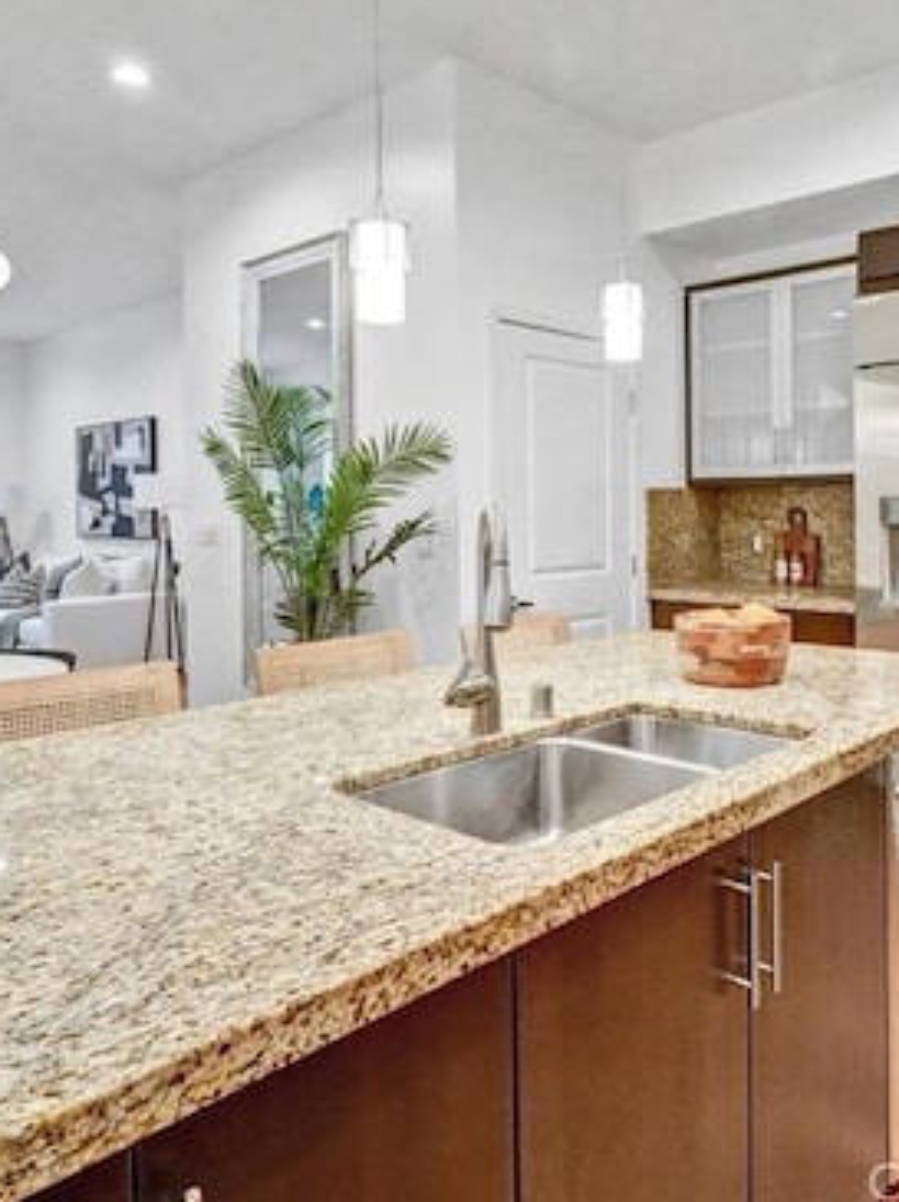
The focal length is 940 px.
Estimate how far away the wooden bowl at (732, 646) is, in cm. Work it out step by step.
Edge pixels: (673, 646), (791, 646)
Actual size ≈ 24.0 cm
Apparent size = 791 − 673 = 118 px
Distance from the camera = focal length × actual size ÷ apparent size = 940 × 24.0 ÷ 118 = 191.2 cm
